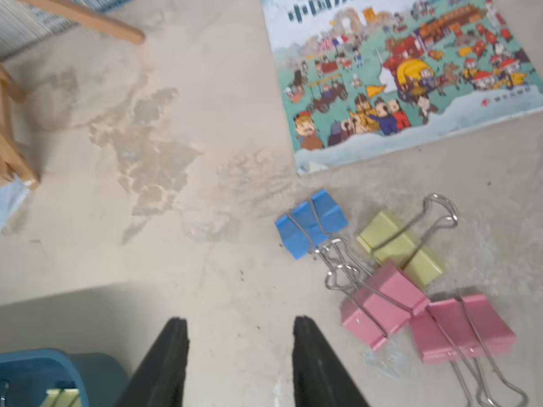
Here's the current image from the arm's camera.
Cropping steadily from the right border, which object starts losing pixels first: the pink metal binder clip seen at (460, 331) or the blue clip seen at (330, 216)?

The pink metal binder clip.

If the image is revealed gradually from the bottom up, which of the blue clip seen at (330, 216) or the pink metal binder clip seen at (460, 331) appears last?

The blue clip.

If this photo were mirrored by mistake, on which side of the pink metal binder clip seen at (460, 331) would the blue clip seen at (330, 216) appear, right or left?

Right.

